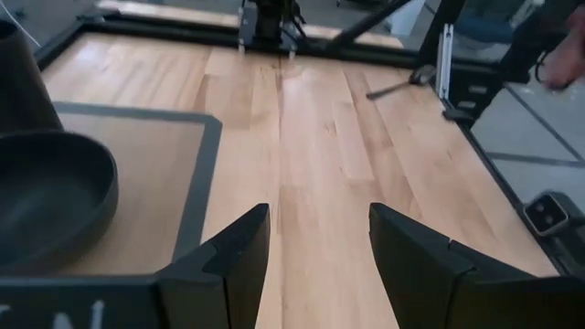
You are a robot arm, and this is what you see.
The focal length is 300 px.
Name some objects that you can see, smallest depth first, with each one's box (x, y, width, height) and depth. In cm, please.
1. black bowl: [0, 132, 118, 142], 30.5 cm
2. black cylindrical container: [0, 20, 63, 113], 33.3 cm

